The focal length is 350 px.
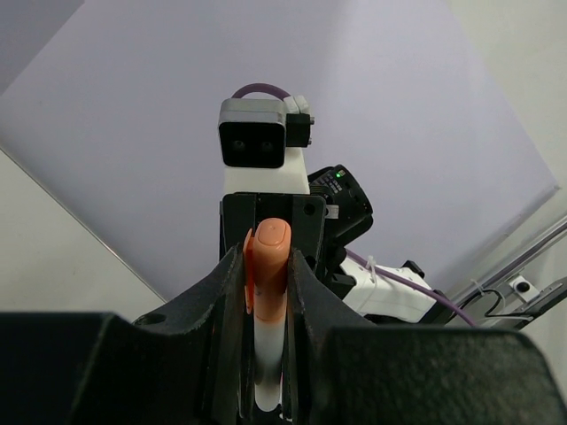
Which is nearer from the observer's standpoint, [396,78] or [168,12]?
[168,12]

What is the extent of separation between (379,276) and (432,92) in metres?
0.51

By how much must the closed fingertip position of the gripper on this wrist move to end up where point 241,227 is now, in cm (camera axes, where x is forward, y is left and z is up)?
(6.1, 1.9, 1.0)

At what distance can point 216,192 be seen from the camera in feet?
2.53

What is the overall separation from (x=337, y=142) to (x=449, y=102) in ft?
0.86

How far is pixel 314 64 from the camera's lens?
722 millimetres

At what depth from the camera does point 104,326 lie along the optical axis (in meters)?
0.03

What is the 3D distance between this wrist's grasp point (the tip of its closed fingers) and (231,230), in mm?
66

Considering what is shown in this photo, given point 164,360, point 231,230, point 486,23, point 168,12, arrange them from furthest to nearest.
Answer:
point 486,23 → point 168,12 → point 231,230 → point 164,360

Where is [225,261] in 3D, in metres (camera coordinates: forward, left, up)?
(0.123, 0.020, -0.017)

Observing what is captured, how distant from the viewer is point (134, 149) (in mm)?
741

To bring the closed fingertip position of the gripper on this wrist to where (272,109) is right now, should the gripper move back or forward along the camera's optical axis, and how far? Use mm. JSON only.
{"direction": "forward", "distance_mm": 66}

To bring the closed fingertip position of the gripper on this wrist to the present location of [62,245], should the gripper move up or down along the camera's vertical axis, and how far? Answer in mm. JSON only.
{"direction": "down", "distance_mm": 39}

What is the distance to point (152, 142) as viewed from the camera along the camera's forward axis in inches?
29.11

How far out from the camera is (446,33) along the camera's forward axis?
72.3 cm

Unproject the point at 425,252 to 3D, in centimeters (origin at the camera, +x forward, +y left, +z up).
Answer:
(83.8, -34.8, -9.2)

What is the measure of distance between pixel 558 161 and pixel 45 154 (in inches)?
45.94

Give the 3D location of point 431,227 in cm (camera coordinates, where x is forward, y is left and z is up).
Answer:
(82.3, -35.4, -3.2)

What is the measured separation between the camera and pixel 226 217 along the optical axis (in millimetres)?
213

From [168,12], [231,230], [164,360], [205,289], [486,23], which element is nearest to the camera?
[164,360]

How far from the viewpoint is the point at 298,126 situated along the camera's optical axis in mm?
225

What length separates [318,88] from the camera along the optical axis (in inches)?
28.94

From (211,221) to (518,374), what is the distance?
30.49 inches

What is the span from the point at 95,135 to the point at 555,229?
105.0 cm

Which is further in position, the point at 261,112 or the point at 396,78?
the point at 396,78

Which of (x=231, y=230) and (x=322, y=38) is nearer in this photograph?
(x=231, y=230)

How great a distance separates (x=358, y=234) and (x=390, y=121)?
50.1cm
